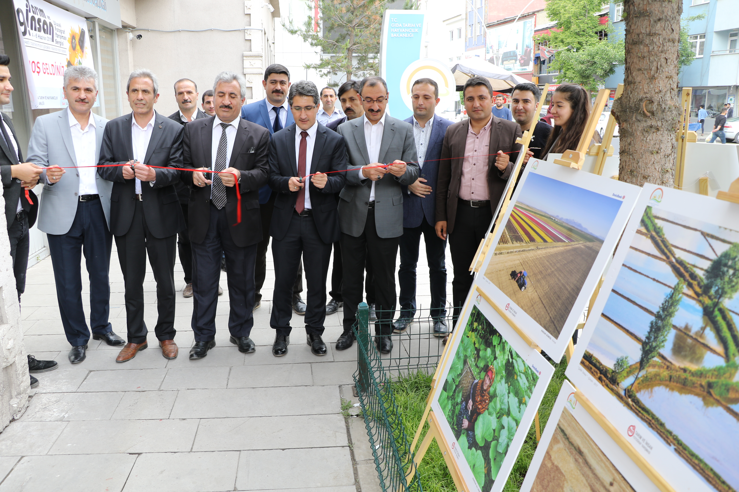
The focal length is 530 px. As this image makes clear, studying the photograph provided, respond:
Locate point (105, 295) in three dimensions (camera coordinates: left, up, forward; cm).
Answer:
(198, -37, 400)

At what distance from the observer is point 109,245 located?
3.95 meters

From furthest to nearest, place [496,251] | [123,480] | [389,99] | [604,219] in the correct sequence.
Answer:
[389,99] → [123,480] → [496,251] → [604,219]

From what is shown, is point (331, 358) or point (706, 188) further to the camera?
point (331, 358)

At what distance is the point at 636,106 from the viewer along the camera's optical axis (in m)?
2.33

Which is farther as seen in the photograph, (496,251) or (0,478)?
(0,478)

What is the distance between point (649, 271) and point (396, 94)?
856 cm

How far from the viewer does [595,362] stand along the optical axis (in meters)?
1.40

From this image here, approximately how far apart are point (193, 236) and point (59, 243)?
913mm

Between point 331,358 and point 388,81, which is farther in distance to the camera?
point 388,81

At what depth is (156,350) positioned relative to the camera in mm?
4062

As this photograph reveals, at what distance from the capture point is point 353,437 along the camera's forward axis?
298 centimetres

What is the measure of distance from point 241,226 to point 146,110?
103 centimetres

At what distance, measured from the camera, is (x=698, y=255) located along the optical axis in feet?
3.84

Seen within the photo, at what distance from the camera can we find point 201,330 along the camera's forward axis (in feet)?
13.0

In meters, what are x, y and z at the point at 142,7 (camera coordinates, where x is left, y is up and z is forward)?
(4.43, 4.65, 10.38)

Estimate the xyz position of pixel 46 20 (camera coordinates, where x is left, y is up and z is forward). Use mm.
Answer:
(3867, 2698, 6383)

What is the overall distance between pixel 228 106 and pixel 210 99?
2.31 meters

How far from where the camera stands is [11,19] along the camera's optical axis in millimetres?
6109

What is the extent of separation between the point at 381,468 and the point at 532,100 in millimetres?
3238

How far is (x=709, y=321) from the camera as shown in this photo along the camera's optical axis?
1.09 m

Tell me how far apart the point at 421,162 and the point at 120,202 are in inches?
87.5

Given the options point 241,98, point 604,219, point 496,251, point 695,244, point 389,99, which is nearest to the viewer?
point 695,244
